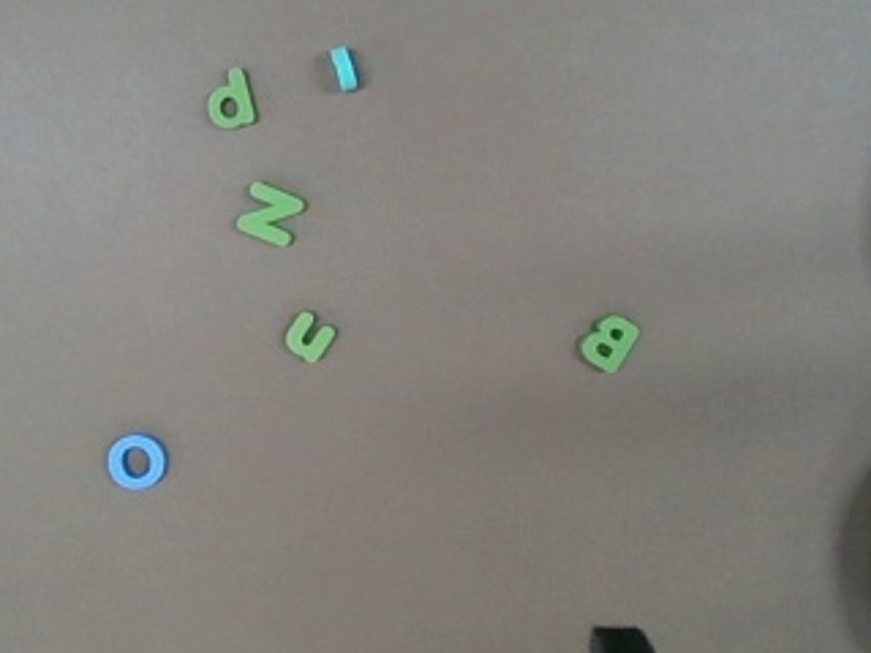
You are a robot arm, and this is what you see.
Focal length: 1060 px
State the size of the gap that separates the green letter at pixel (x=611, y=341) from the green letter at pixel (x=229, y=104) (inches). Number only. 9.1
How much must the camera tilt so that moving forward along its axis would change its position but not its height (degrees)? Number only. 80
